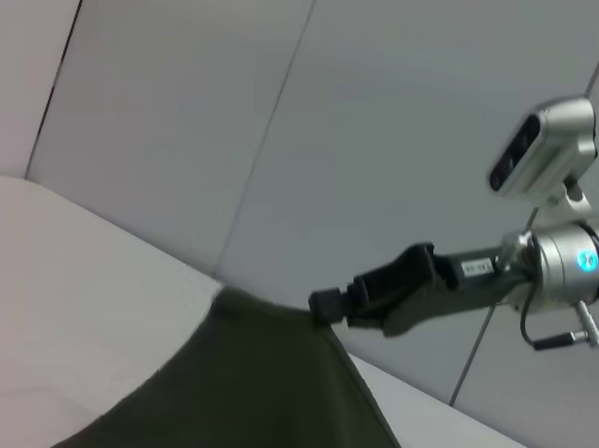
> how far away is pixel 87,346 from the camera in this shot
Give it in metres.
0.651 metres
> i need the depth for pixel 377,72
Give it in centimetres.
95.4 centimetres
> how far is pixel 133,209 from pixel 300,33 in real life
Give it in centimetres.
37.1 centimetres
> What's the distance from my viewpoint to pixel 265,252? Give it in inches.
40.3 inches
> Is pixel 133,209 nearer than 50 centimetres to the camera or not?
no
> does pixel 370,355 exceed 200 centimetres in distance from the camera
no
